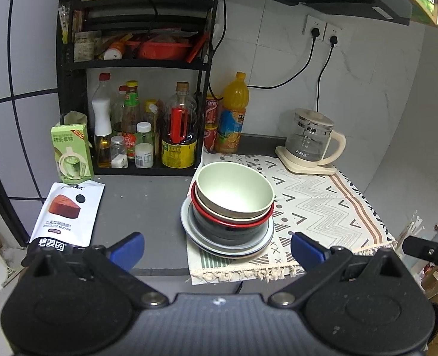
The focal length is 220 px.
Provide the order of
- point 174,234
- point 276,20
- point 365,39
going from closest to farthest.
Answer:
point 174,234, point 276,20, point 365,39

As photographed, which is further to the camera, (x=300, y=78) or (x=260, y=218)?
(x=300, y=78)

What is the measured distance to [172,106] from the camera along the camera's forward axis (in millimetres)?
545

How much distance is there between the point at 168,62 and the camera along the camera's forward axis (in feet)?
1.56

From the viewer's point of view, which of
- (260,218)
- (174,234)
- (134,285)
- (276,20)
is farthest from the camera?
(276,20)

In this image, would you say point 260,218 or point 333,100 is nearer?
point 260,218

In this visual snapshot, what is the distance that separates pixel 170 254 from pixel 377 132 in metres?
1.19

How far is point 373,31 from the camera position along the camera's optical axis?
629mm

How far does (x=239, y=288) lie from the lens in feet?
1.73

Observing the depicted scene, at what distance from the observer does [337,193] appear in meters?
0.70

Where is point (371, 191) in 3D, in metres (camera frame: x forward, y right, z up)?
(1.215, 1.012, -0.086)

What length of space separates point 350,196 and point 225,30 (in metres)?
0.71

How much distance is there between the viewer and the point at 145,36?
1.592ft

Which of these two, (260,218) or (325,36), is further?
(325,36)

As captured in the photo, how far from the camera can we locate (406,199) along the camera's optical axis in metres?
0.93

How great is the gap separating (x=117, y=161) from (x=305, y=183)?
60.1 cm

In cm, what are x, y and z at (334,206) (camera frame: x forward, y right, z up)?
(63.7, 37.1, -8.9)

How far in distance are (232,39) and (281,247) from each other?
63.8cm

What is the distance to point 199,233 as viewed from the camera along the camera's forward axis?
42.2cm

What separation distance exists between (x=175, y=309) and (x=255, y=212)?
0.33m

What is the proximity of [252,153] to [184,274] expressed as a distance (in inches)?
20.59

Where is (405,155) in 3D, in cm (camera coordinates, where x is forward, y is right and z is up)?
(94.3, 108.2, 13.4)

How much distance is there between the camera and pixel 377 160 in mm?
1120
